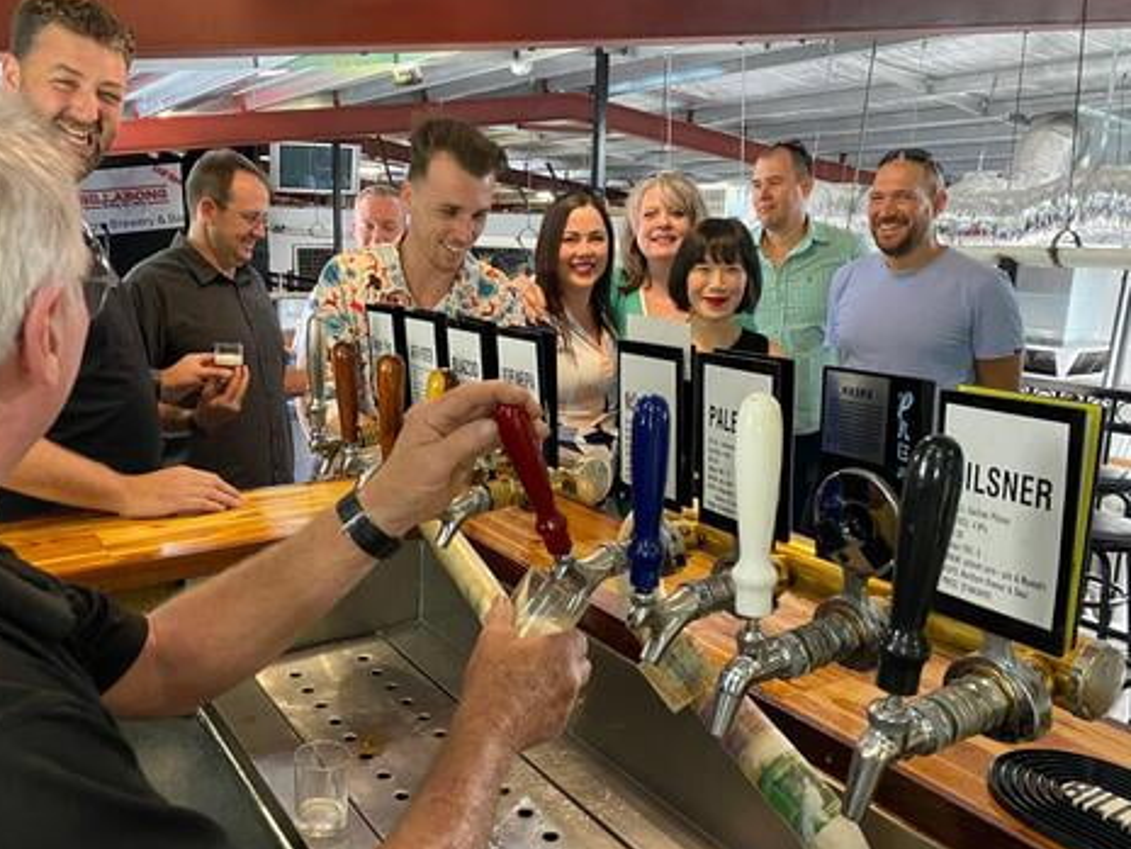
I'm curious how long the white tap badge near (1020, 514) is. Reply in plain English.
19 cm end to end.
